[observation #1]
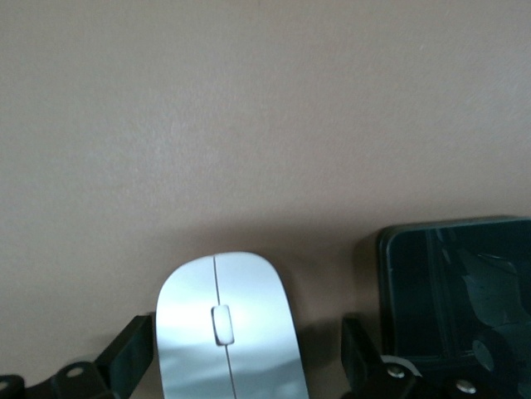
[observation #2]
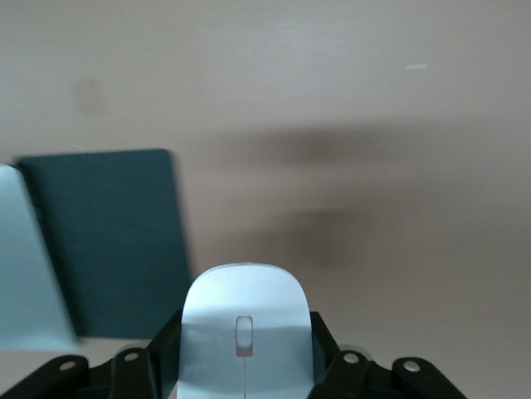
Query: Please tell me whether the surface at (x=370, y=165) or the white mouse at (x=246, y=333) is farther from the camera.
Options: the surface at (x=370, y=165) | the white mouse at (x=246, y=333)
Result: the surface at (x=370, y=165)
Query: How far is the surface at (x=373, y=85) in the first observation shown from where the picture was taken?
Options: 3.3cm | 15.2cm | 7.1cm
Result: 15.2cm
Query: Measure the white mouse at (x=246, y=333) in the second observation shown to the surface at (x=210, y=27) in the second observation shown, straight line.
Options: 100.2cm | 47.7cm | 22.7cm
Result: 22.7cm
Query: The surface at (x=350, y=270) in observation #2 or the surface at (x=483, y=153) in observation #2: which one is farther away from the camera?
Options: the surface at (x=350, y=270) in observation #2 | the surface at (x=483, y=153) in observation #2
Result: the surface at (x=350, y=270) in observation #2
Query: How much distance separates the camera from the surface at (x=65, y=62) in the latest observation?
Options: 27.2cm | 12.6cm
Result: 27.2cm
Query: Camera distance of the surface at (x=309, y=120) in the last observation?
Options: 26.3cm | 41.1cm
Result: 26.3cm
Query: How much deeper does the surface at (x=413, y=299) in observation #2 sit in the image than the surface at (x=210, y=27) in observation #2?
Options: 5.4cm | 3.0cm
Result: 5.4cm
